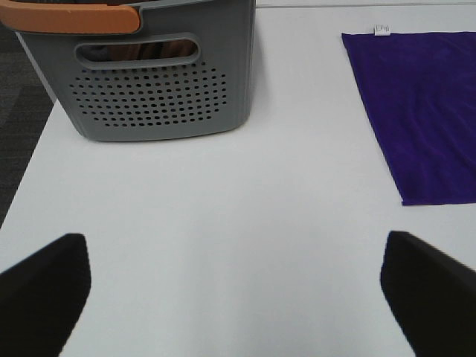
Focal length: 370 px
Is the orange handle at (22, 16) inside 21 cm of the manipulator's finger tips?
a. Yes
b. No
b
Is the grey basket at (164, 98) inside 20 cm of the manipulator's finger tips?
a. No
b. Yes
a
